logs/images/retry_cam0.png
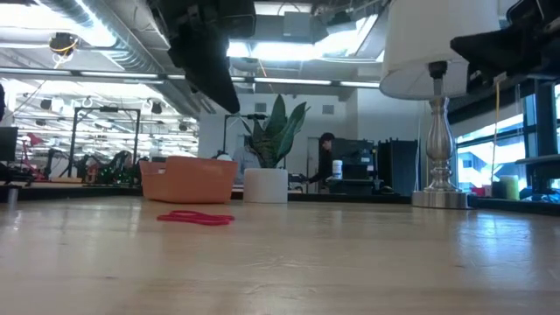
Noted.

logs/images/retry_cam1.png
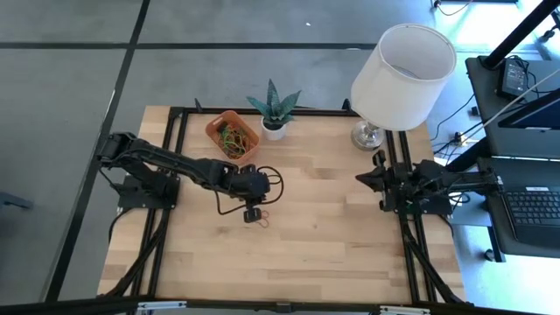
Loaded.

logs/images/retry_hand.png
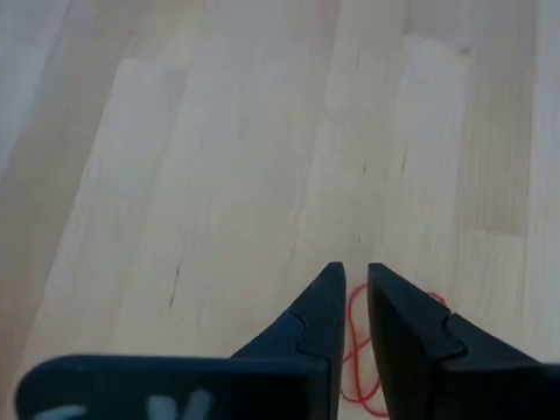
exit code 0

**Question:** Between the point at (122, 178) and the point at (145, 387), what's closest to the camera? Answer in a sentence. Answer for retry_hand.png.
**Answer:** Checking the point at (122, 178) against the point at (145, 387), the one with less depth is the point at (145, 387).

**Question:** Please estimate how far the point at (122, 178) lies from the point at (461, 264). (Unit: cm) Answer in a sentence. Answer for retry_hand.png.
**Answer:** Measured point to point, the point at (122, 178) and the point at (461, 264) are 21.7 cm apart.

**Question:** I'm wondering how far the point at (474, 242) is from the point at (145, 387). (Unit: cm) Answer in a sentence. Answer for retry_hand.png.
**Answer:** Measured point to point, the point at (145, 387) and the point at (474, 242) are 23.1 cm apart.

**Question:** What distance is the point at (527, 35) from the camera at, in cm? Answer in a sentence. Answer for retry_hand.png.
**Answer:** Measured from the camera, the point at (527, 35) is 25.7 cm away.

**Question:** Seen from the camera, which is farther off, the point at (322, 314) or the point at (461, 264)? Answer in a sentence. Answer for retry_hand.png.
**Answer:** Between the point at (322, 314) and the point at (461, 264), the more distant from the lens is the point at (461, 264).

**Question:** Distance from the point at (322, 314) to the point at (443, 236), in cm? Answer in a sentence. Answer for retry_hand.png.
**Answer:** Measured in 3D, the distance from the point at (443, 236) to the point at (322, 314) is 18.1 cm.

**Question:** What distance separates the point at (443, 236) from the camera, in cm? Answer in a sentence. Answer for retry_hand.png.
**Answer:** The picture puts the point at (443, 236) at a depth of 22.6 cm.

